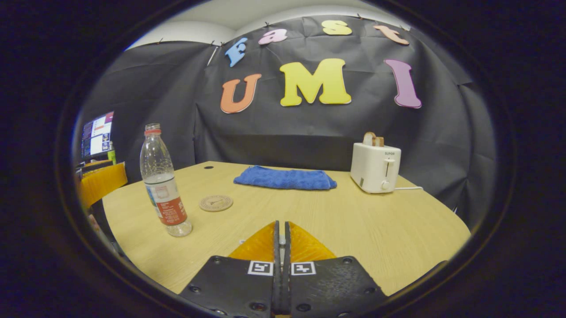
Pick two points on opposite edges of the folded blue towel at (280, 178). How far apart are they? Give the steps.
True size ≈ 35.2 cm
Edge pixels: (239, 175), (336, 182)
Apparent size = sqrt((336 - 239)^2 + (182 - 175)^2) = 97 px
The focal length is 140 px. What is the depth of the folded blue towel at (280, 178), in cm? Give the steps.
Distance from the camera = focal length * true size / apparent size = 140 * 35.2 / 97 = 50.8 cm
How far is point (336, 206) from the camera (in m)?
0.32
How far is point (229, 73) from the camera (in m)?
0.79
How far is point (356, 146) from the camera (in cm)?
49.4
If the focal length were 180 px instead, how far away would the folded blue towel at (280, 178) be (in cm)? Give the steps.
Distance from the camera = focal length * true size / apparent size = 180 * 35.2 / 97 = 65.3 cm
